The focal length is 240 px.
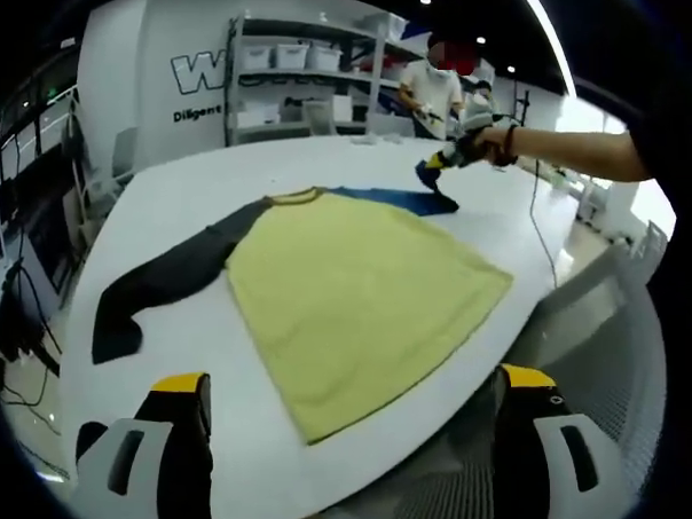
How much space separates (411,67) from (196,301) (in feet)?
6.711

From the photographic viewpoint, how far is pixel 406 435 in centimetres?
15.9

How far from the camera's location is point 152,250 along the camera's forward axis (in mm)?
321

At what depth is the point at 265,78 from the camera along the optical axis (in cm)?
202.0

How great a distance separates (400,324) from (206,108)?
8.985 ft

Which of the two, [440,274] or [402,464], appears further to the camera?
[440,274]

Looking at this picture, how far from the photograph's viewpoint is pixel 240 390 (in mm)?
180

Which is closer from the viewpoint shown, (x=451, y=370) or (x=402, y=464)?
(x=402, y=464)

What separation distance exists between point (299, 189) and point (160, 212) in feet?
1.102

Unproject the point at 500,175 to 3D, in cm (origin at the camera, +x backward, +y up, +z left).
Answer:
(-99.6, 42.5, -77.4)

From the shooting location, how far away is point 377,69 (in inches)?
79.98

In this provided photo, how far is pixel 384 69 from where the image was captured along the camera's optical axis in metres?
2.476

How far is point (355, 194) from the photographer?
0.525 meters

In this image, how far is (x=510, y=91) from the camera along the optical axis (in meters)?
3.429

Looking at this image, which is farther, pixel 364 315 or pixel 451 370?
pixel 364 315

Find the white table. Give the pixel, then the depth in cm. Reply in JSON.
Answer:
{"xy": [358, 158], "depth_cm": 82.1}

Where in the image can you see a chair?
[604,331]

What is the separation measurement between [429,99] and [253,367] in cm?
195.1

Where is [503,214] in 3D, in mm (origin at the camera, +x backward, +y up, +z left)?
(-559, 124, -431)
